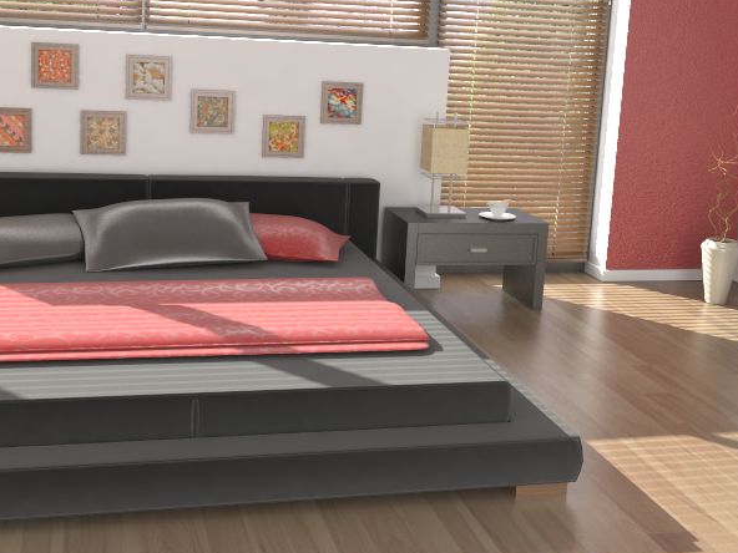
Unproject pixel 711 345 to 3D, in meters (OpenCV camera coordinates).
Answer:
(1.51, 0.30, 4.86)

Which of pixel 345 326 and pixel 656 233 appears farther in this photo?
pixel 656 233

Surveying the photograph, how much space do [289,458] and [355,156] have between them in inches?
103

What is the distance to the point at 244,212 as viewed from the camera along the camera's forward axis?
474 cm

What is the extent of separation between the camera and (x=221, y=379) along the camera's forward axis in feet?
10.4

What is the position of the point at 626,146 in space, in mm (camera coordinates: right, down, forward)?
(1371, -693, 5824)

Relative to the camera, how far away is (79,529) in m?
2.91

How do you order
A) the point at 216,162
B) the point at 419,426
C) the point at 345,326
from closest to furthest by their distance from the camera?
1. the point at 419,426
2. the point at 345,326
3. the point at 216,162

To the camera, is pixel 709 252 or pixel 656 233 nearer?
pixel 709 252

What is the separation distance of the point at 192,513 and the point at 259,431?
0.92 feet

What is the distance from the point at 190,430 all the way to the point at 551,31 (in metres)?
3.57

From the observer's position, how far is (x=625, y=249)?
5967mm

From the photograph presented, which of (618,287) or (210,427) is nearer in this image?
(210,427)

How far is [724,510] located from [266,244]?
217 cm

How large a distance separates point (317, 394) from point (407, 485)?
1.16 feet

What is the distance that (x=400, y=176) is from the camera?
5.44 meters

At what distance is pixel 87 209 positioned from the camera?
15.1ft

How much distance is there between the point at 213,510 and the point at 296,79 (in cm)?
265

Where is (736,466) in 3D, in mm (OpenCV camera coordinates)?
(1171, 605, 3535)

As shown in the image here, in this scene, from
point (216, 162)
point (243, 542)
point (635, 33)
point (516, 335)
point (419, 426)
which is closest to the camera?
point (243, 542)

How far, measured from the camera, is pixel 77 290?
3890 millimetres

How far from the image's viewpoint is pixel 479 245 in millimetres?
5163

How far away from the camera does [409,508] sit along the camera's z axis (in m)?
3.12
